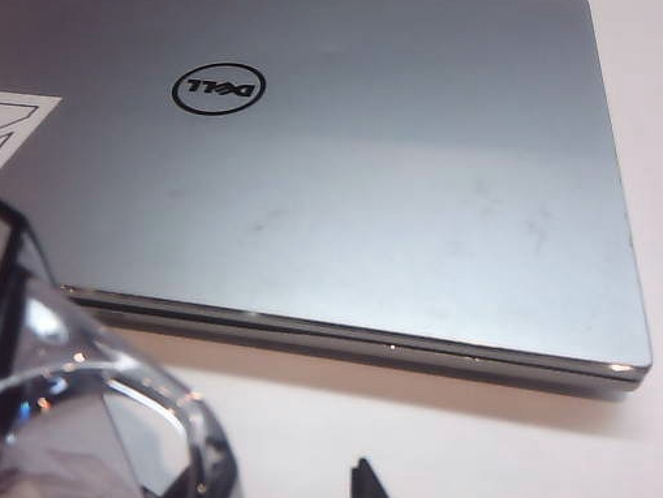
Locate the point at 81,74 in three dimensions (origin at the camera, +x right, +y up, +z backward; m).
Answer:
(-0.112, 0.078, -0.268)

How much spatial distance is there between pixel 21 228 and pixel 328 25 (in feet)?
0.565

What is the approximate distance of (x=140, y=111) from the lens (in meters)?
0.248

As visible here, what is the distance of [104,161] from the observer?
0.743 feet

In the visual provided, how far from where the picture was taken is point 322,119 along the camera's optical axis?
240 mm

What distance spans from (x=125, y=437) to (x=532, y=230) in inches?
5.55

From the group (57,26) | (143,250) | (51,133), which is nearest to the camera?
(143,250)

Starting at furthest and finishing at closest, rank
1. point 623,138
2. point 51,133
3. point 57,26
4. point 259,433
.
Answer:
point 57,26 > point 623,138 > point 51,133 > point 259,433

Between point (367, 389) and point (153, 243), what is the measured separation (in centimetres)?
8.5

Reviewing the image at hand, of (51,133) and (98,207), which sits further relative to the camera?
(51,133)

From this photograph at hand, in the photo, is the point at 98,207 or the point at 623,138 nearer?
the point at 98,207

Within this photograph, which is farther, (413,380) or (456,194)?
(456,194)

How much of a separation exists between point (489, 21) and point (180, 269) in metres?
0.199

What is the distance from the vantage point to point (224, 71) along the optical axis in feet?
0.876

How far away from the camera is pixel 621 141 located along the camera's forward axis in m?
0.258

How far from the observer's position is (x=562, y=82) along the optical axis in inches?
9.95

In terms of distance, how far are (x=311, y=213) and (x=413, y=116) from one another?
0.068m

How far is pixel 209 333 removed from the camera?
0.630 feet

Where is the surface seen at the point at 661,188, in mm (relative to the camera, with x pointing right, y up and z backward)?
(132, 24, -237)

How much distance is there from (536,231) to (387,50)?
12.4 centimetres

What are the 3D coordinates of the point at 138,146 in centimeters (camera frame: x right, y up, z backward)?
(-7.5, 4.0, -23.2)

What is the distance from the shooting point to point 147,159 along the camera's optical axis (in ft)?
0.742

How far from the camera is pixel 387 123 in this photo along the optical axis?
237mm
